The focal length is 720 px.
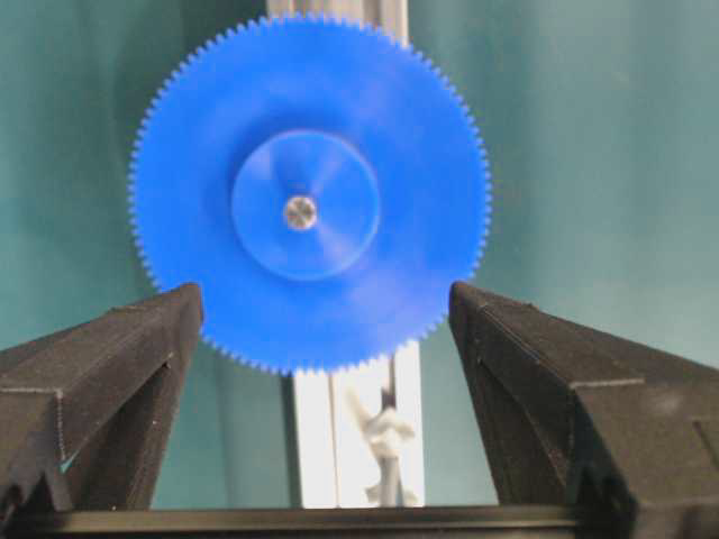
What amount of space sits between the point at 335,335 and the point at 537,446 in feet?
0.610

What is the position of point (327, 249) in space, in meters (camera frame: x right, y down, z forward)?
(-0.008, -0.006, 0.296)

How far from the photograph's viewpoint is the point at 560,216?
34.8 centimetres

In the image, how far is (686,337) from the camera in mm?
360

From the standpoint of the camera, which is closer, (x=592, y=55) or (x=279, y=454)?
(x=592, y=55)

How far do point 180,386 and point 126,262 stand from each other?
224 millimetres

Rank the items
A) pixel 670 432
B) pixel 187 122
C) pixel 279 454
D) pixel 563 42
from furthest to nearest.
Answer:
pixel 279 454
pixel 563 42
pixel 187 122
pixel 670 432

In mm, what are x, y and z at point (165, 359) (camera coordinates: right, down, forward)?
(-35, 19, 139)

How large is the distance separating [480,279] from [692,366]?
0.825 ft

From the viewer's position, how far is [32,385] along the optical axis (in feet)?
0.329

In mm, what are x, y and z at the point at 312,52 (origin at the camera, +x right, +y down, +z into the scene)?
(-13, -86, 289)

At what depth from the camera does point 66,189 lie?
35.5 cm

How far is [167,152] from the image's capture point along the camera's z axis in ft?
0.985

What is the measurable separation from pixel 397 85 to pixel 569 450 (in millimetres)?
216

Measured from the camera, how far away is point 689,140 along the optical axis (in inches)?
13.34

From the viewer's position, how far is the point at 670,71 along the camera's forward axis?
0.332 m

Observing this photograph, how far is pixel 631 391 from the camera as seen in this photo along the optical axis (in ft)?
0.315

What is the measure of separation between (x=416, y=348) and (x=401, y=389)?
0.023 meters

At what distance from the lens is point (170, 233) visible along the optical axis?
30.7cm

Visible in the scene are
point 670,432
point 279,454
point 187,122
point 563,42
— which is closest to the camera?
point 670,432

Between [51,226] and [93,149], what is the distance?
4.5cm

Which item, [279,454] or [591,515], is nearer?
[591,515]

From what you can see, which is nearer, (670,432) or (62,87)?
(670,432)
